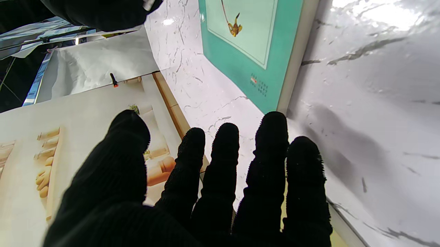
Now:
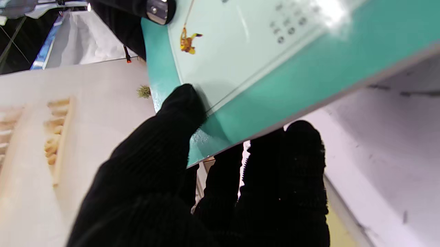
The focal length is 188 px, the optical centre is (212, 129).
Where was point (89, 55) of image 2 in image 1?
[78, 86]
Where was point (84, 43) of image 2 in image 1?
[73, 75]
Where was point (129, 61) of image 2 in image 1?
[116, 85]
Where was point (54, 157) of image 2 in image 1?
[46, 189]
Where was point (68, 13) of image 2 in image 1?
[55, 50]
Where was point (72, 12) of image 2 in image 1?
[59, 49]
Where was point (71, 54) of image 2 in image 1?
[61, 87]
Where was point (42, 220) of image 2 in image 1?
out of view
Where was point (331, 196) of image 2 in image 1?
hidden
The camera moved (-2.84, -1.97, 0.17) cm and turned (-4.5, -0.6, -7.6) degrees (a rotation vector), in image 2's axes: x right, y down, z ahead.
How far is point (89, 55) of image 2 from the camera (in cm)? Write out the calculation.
Match in image 1: (78, 86)
Lens distortion: small
Corrected for the turn = (78, 86) rotated by (4.5, 0.6, 7.6) degrees = (86, 53)
Shift in x = 86 - 89 = -3 px, too small to triangulate
Estimated depth ~ 200.0 cm
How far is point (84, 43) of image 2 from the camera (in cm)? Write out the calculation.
Match in image 1: (73, 75)
Lens distortion: small
Corrected for the turn = (73, 75) rotated by (4.5, 0.6, 7.6) degrees = (81, 41)
Shift in x = 81 - 84 = -3 px, too small to triangulate
Estimated depth ~ 214.1 cm
